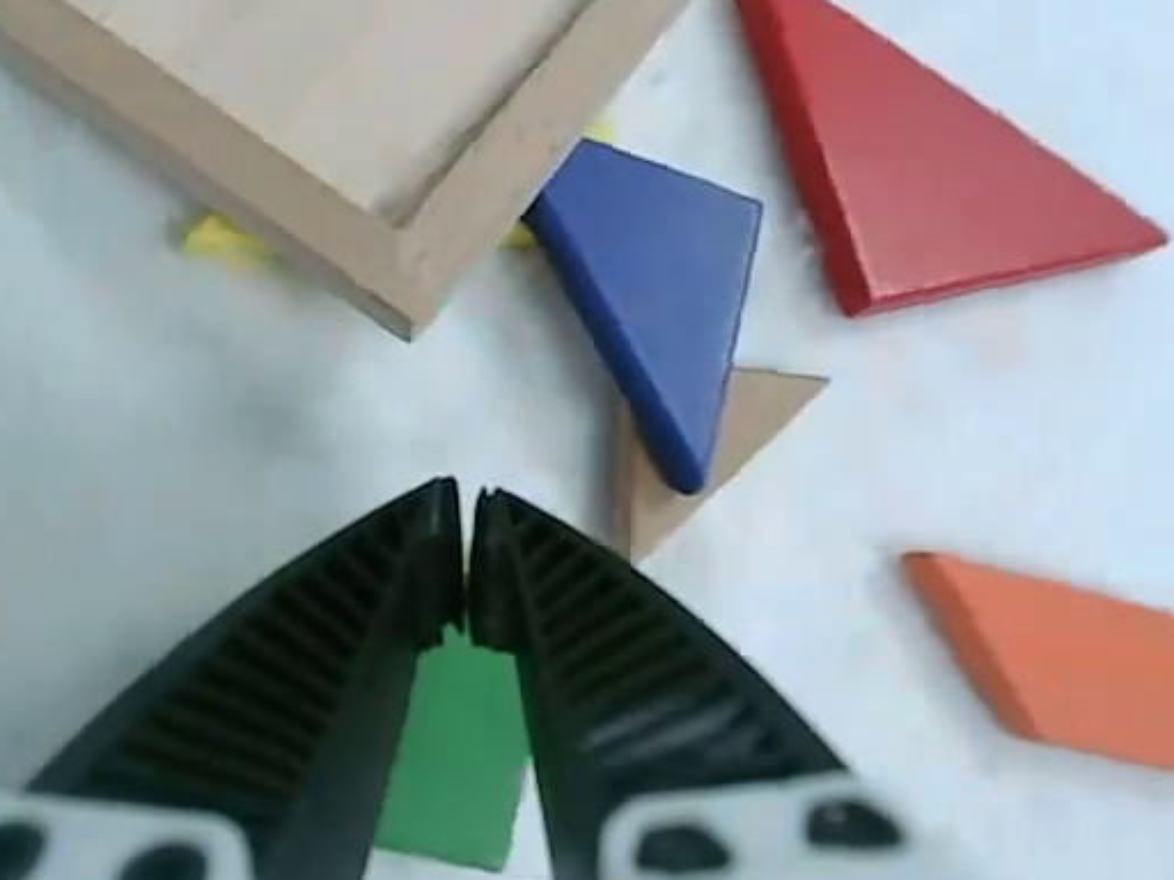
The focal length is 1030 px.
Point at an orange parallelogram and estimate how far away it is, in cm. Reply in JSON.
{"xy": [1069, 663], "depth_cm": 16.5}
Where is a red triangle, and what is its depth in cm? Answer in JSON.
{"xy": [920, 145], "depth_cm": 18.1}
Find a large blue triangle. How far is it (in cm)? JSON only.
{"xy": [656, 283], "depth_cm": 15.5}
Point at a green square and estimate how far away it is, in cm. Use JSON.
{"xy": [464, 757], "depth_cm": 13.8}
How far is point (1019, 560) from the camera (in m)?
0.17
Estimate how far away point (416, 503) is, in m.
0.12
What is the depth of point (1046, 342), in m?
0.19
